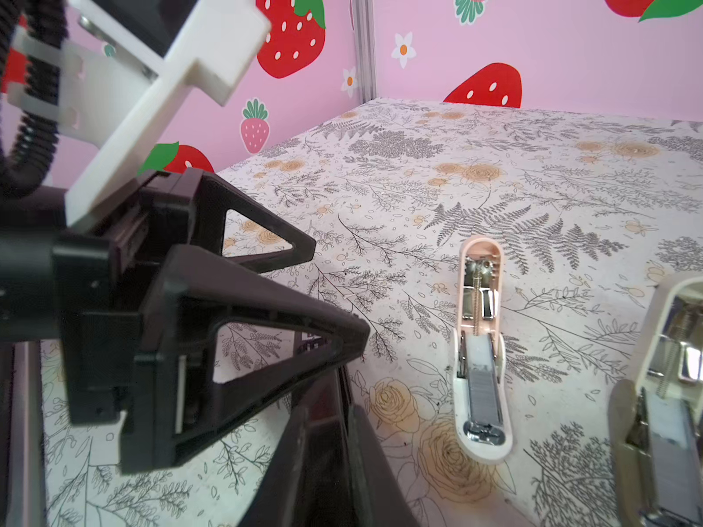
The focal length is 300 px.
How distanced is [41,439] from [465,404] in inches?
11.01

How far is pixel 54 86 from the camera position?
3.46 inches

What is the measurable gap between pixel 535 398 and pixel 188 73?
22.3 cm

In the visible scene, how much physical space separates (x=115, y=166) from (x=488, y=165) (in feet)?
1.321

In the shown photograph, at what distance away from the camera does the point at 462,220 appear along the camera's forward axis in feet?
1.031

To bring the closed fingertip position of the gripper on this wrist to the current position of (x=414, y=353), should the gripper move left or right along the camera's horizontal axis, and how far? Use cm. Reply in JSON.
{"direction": "right", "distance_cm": 5.1}

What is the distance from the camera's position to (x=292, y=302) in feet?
0.320

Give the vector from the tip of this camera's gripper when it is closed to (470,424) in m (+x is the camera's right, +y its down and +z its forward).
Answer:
(0.070, 0.030, 0.067)

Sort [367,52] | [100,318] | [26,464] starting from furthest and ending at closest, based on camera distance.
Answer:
[367,52] > [26,464] > [100,318]

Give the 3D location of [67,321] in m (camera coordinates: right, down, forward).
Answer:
(-0.080, 0.015, 0.077)

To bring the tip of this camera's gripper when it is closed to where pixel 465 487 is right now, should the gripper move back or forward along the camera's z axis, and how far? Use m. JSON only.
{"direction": "forward", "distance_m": 0.058}

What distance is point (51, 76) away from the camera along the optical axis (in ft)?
0.283

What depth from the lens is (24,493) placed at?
0.541 ft

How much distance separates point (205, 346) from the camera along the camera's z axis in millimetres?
82

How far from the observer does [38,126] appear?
8.9cm

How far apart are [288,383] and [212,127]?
0.556 meters

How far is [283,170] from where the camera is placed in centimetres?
47.1

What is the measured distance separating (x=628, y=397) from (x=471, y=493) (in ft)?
0.290

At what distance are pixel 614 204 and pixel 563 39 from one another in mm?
335

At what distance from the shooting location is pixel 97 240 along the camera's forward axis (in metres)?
0.075

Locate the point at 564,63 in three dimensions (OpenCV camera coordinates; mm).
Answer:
(336, -298, 491)

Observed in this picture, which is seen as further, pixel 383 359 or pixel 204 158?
pixel 204 158

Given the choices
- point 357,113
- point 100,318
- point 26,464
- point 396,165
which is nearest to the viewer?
point 100,318

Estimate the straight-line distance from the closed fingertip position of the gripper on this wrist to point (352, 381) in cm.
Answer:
10.6

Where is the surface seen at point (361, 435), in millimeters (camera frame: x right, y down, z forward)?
(2, 43, 80)

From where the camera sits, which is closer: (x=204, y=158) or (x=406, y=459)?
(x=406, y=459)

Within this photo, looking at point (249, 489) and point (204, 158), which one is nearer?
point (249, 489)
